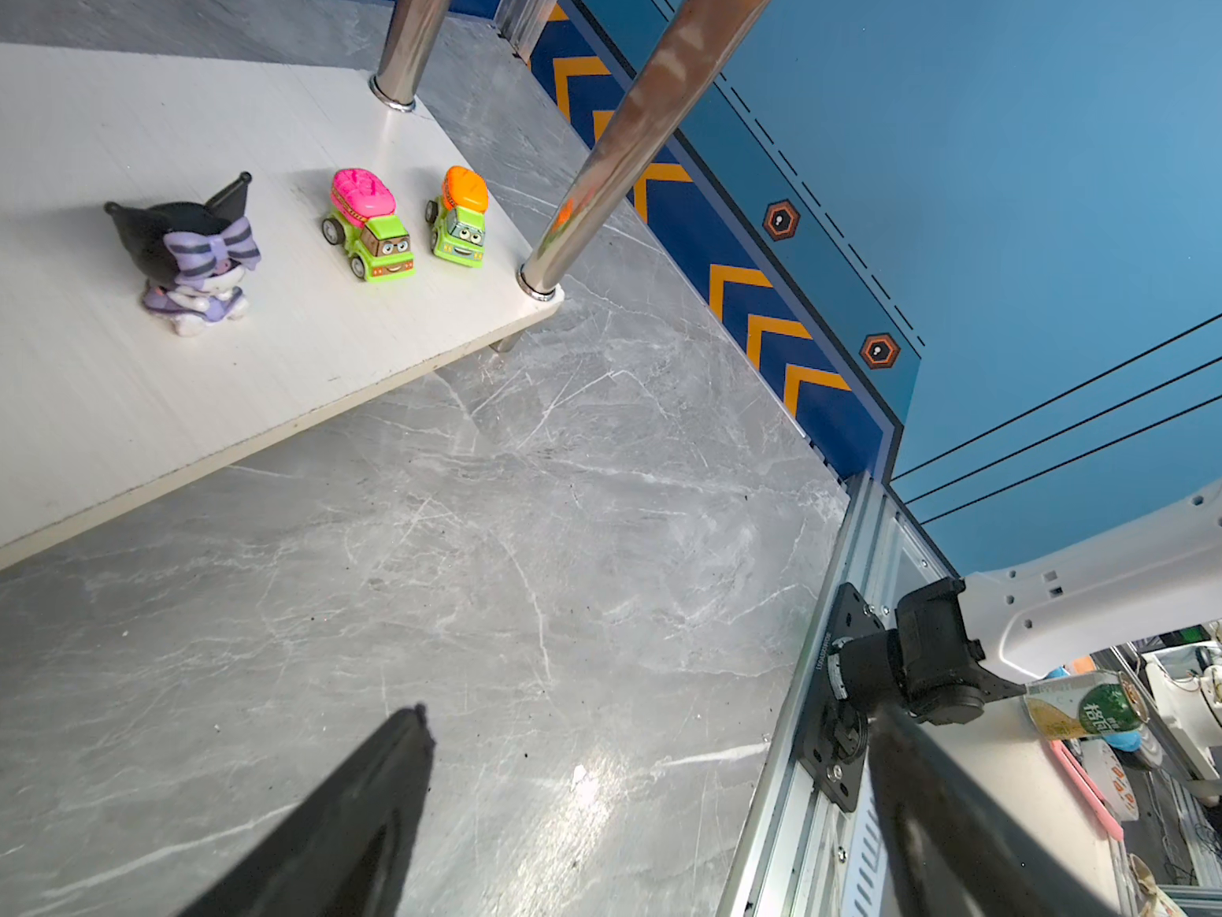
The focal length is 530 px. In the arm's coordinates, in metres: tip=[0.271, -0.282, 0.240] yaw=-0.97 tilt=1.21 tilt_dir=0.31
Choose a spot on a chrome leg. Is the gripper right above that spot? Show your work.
Chrome leg: pixel (632, 128)
Going straight down, the gripper lands at: (341, 822)
Gap right in the picture ≈ 0.014 m
Gap up in the picture ≈ 0.281 m
Picture right, in the arm's axes = (cos(yaw), sin(yaw)) = (cos(-0.97), sin(-0.97)) = (0.565, -0.825)
Picture up, in the arm's axes = (-sin(yaw), cos(yaw)) = (0.825, 0.565)
Move = gap right · picture right + gap up · picture up = 0.014 · (0.565, -0.825) + 0.281 · (0.825, 0.565) = (0.240, 0.147) m
New position = tip + move = (0.271, -0.282) + (0.240, 0.147) = (0.511, -0.135) m
Length of the move = √(0.240² + 0.147²) = 0.281 m
Lined up (within 0.02 m)? 0.281 ≥ 0.02, so no
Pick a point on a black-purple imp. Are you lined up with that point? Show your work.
Black-purple imp: pixel (187, 258)
Going straight down, the gripper lands at: (341, 822)
Gap right in the picture ≈ -0.126 m
Gap up in the picture ≈ 0.152 m
Picture right, in the arm's axes = (cos(yaw), sin(yaw)) = (cos(-0.97), sin(-0.97)) = (0.565, -0.825)
Picture up, in the arm's axes = (-sin(yaw), cos(yaw)) = (0.825, 0.565)
Move = gap right · picture right + gap up · picture up = -0.126 · (0.565, -0.825) + 0.152 · (0.825, 0.565) = (0.054, 0.190) m
New position = tip + move = (0.271, -0.282) + (0.054, 0.190) = (0.325, -0.092) m
Length of the move = √(0.054² + 0.190²) = 0.198 m
Lined up (within 0.02 m)? 0.198 ≥ 0.02, so no
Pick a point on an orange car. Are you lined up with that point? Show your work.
Orange car: pixel (459, 217)
Going straight down, the gripper lands at: (341, 822)
Gap right in the picture ≈ -0.043 m (measured parallel to the ground, though from here the point appears right of the landing spot)
Gap up in the picture ≈ 0.274 m
Picture right, in the arm's axes = (cos(yaw), sin(yaw)) = (cos(-0.97), sin(-0.97)) = (0.565, -0.825)
Picture up, in the arm's axes = (-sin(yaw), cos(yaw)) = (0.825, 0.565)
Move = gap right · picture right + gap up · picture up = -0.043 · (0.565, -0.825) + 0.274 · (0.825, 0.565) = (0.202, 0.190) m
New position = tip + move = (0.271, -0.282) + (0.202, 0.190) = (0.473, -0.092) m
Length of the move = √(0.202² + 0.190²) = 0.277 m
Lined up (within 0.02 m)? 0.277 ≥ 0.02, so no
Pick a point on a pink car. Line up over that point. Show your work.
Pink car: pixel (368, 226)
Going straight down, the gripper lands at: (341, 822)
Gap right in the picture ≈ -0.082 m (measured parallel to the ground, though from here the point appears right of the landing spot)
Gap up in the picture ≈ 0.233 m
Picture right, in the arm's axes = (cos(yaw), sin(yaw)) = (cos(-0.97), sin(-0.97)) = (0.565, -0.825)
Picture up, in the arm's axes = (-sin(yaw), cos(yaw)) = (0.825, 0.565)
Move = gap right · picture right + gap up · picture up = -0.082 · (0.565, -0.825) + 0.233 · (0.825, 0.565) = (0.146, 0.199) m
New position = tip + move = (0.271, -0.282) + (0.146, 0.199) = (0.417, -0.083) m
Length of the move = √(0.146² + 0.199²) = 0.247 m
Lined up to begin with (within 0.02 m)? 0.247 ≥ 0.02, so no
